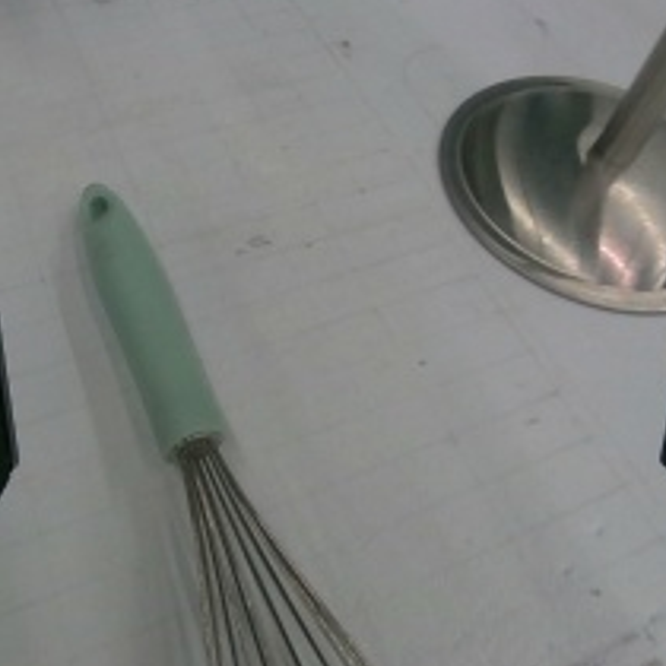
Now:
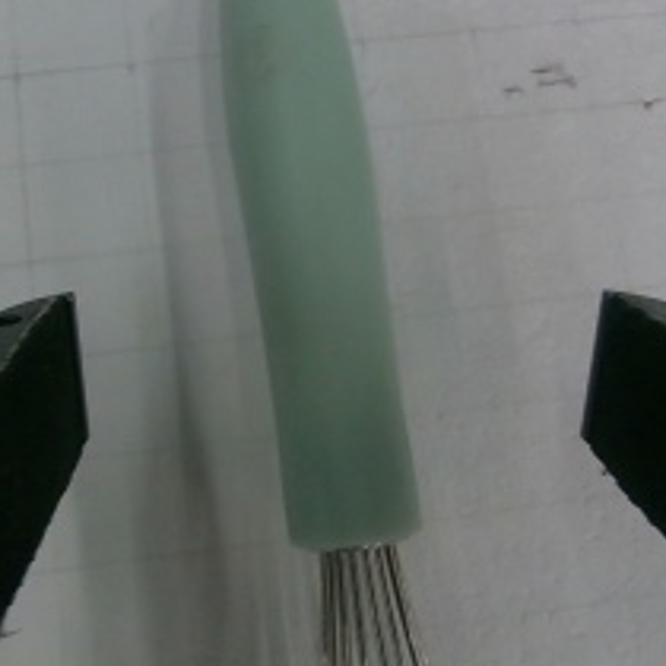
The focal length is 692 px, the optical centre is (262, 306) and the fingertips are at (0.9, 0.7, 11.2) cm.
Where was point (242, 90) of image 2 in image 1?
[100, 267]
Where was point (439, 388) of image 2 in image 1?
[237, 391]
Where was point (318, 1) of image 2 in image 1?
[129, 227]
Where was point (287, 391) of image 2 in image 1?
[145, 384]
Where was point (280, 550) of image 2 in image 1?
[164, 489]
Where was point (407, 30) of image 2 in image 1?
[182, 237]
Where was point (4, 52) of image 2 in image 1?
out of view
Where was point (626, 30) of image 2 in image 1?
[290, 215]
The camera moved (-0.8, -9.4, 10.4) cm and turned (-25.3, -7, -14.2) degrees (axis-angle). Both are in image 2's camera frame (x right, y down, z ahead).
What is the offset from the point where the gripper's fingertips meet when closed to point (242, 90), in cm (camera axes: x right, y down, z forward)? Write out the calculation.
Same point in image 1: (100, 267)
Lens distortion: small
Corrected for the turn = (100, 267) rotated by (25.3, 7, 14.2) degrees = (228, -98)
Parallax in y = -98 - 90 = -188 px
Pixels from centre = -98 - 306 = -404 px
Depth = (focal length × move down - pixels from centre × move ahead) / parallax = (692 × (-9.4) - (-404) × 10.4) / (-188) = (-6504.8 - (-4201.6)) / (-188) = -2303.2 / (-188) = 12.3 cm
Right of the camera = (x - centre x) × depth / focal length = (242 - 262) × 12.3 / 692 = -0.4 cm
Down from the camera = (y - centre y) × depth / focal length = (90 - 306) × 12.3 / 692 = -3.8 cm
From the fingertips = (right, down, depth) - fingertips = (-0.4, -3.8, 12.3) - (0.9, 0.7, 11.2) = (-1.3, -4.5, 1.1) cm
Is that point where the fingertips would close? no
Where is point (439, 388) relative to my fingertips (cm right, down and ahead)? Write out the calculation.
Same point in image 1: (237, 391)
Lens distortion: small
Corrected for the turn = (237, 391) rotated by (25.3, 7, 14.2) degrees = (342, 82)
Parallax in y = 82 - 388 = -306 px
Pixels from centre = 82 - 306 = -224 px
Depth = (focal length × move down - pixels from centre × move ahead) / parallax = (692 × (-9.4) - (-224) × 10.4) / (-306) = (-6504.8 - (-2329.6)) / (-306) = -4175.2 / (-306) = 13.6 cm
Right of the camera = (x - centre x) × depth / focal length = (439 - 262) × 13.6 / 692 = 3.5 cm
Down from the camera = (y - centre y) × depth / focal length = (388 - 306) × 13.6 / 692 = 1.6 cm
From the fingertips = (right, down, depth) - fingertips = (3.5, 1.6, 13.6) - (0.9, 0.7, 11.2) = (2.6, 0.9, 2.4) cm
Is that point where the fingertips would close? no
